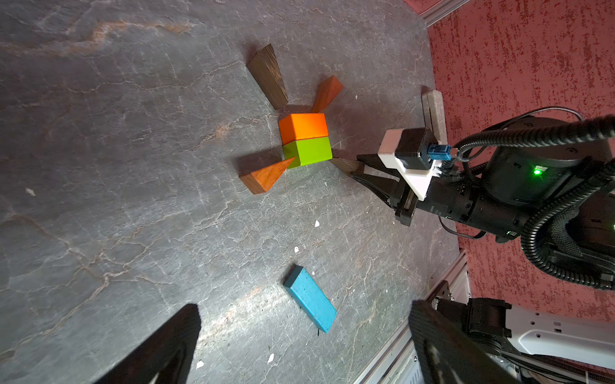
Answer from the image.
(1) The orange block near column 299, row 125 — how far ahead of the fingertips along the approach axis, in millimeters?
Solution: 210
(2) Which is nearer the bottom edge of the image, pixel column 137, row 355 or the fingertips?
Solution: pixel column 137, row 355
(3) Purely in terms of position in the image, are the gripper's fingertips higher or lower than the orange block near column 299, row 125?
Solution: lower
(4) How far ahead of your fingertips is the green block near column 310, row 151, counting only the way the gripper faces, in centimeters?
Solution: 20.5
